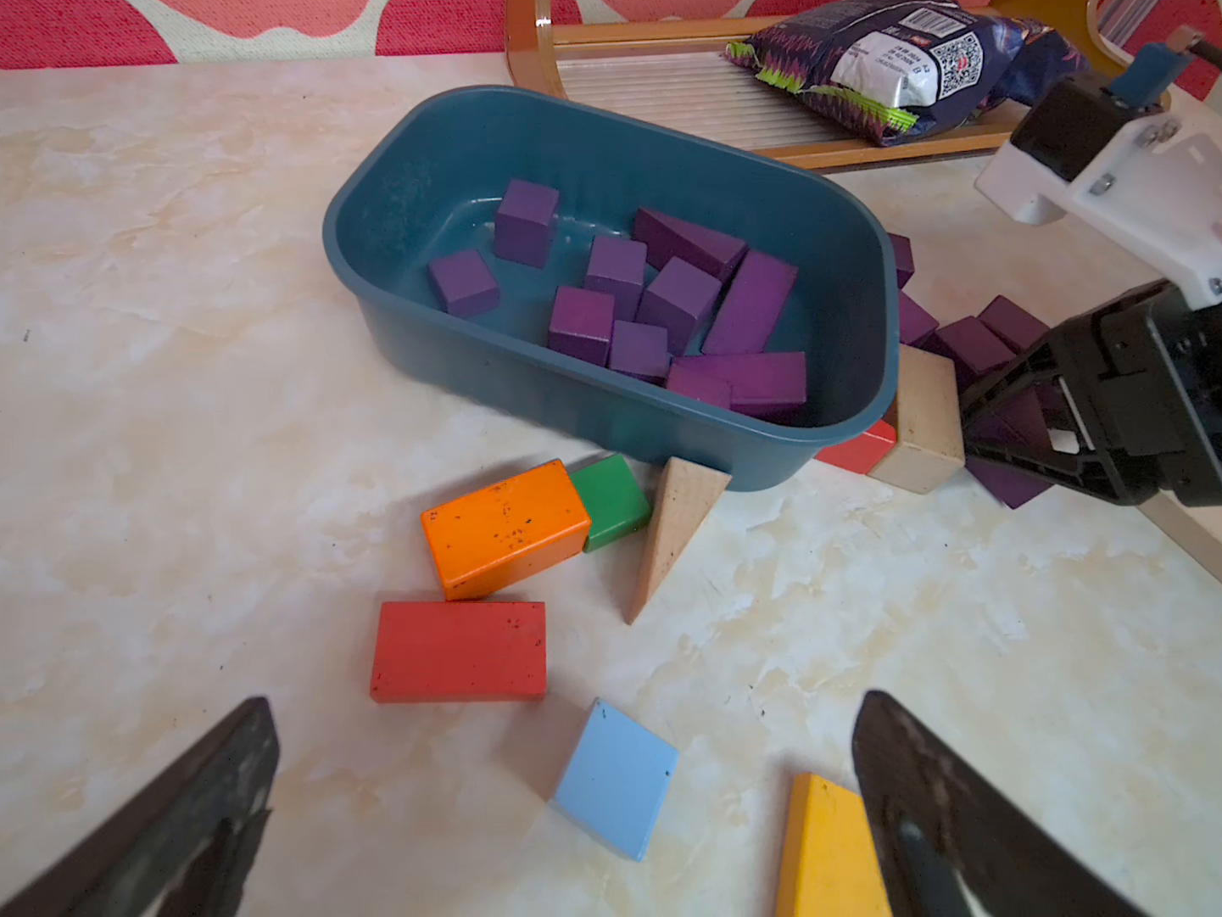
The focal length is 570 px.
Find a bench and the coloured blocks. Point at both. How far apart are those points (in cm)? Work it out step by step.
Bench: at (17, 338), depth ≈ 27.1 cm
Coloured blocks: at (503, 529), depth ≈ 21.2 cm
Gap in the image plane ≈ 24.8 cm
Depth gap = 27.1 - 21.2 = 5.9 cm
Total distance = sqrt(gap in the image plane^2 + depth gap^2) = sqrt(24.8^2 + 5.9^2) = 25.5 cm
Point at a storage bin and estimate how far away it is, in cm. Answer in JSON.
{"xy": [531, 383], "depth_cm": 23.4}
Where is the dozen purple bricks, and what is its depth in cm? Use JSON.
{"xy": [679, 300], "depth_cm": 28.4}
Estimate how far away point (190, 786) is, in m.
0.07
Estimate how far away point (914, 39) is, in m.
0.37
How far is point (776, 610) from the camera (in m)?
0.23
